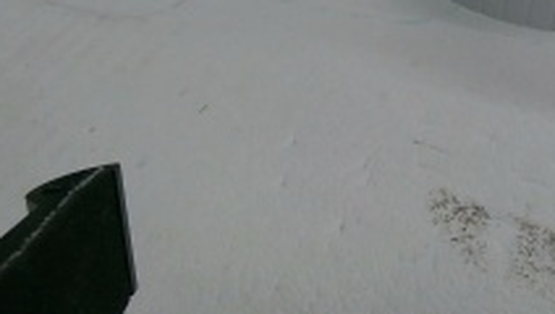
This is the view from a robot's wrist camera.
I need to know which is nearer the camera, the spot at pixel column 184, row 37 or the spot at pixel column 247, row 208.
the spot at pixel column 247, row 208
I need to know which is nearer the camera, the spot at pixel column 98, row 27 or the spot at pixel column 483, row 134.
the spot at pixel column 483, row 134
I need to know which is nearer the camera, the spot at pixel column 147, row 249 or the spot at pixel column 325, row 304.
the spot at pixel column 325, row 304
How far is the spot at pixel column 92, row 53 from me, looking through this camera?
26.7 cm
